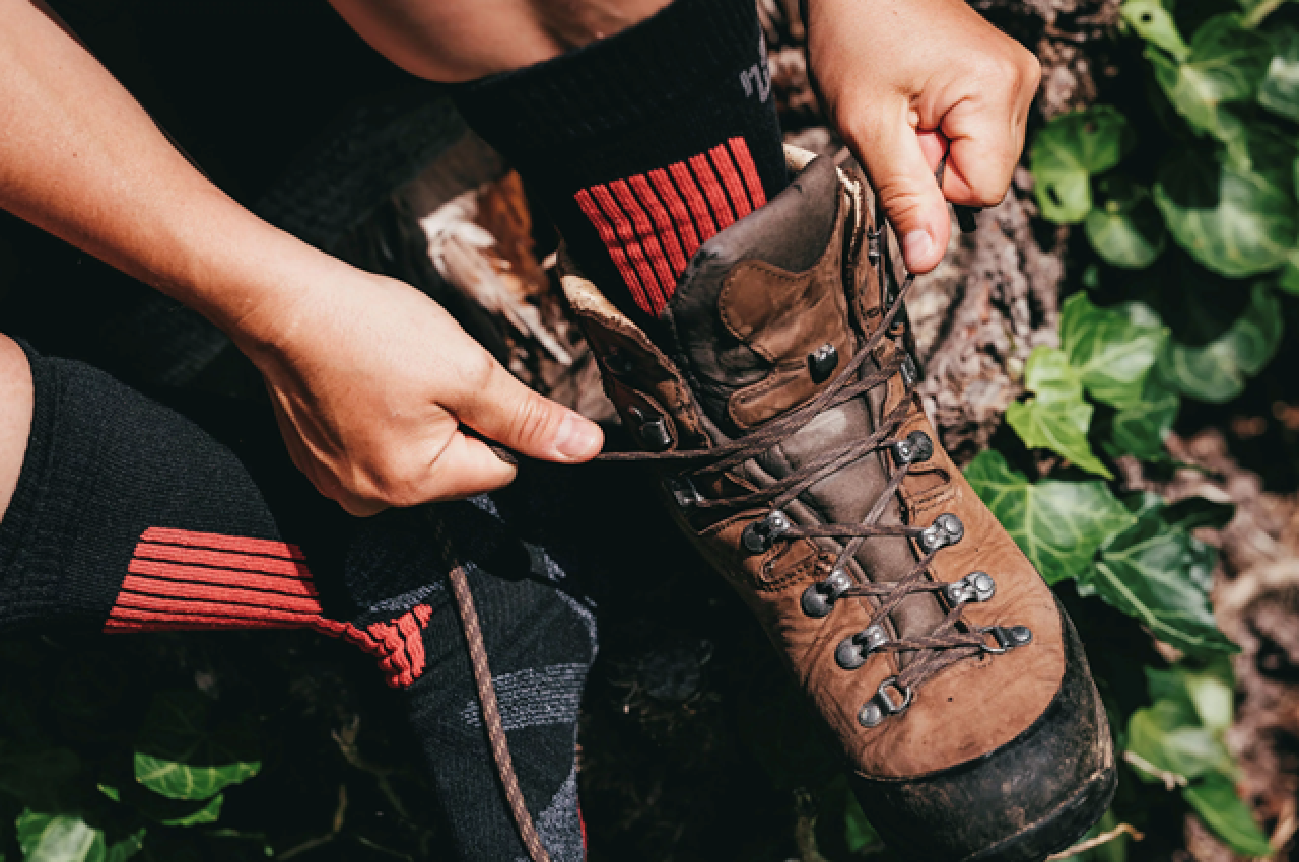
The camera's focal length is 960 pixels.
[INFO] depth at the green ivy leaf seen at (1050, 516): 46.9 cm
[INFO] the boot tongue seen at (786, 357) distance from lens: 34.7 cm
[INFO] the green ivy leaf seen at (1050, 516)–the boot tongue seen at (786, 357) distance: 20.3 cm
